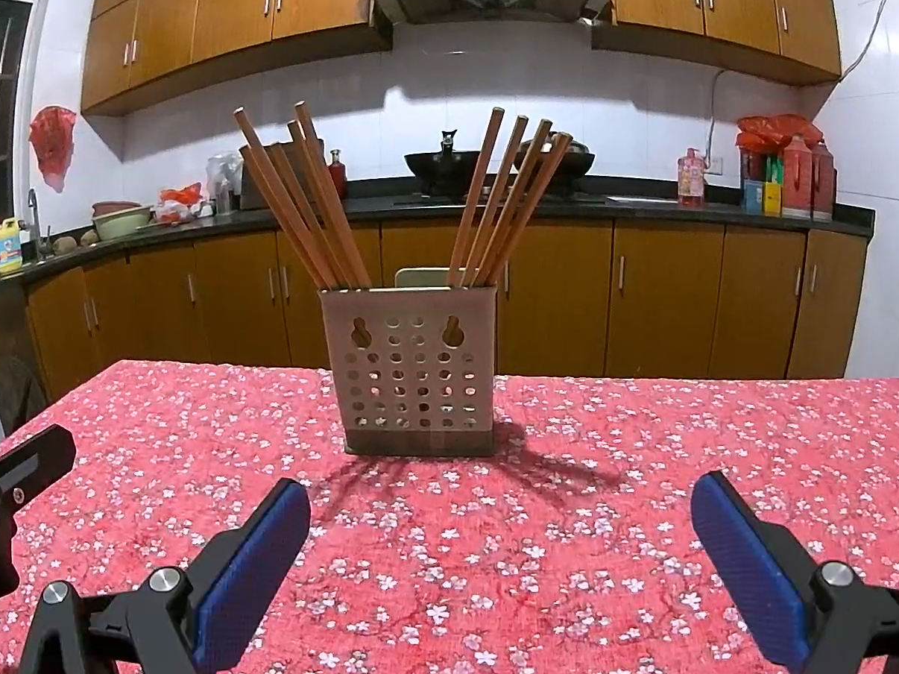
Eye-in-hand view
> Is the perforated utensil holder small enough across to fit a 0.062 meters opening?
no
> how far is it the chopstick at pixel (484, 234) to the perforated utensil holder at pixel (409, 352)
Reply in plain English.
Close to 0.106 meters.
> What depth would a depth sensor at the camera report for the chopstick at pixel (484, 234)? Reply in plain English.
The depth is 0.300 meters.
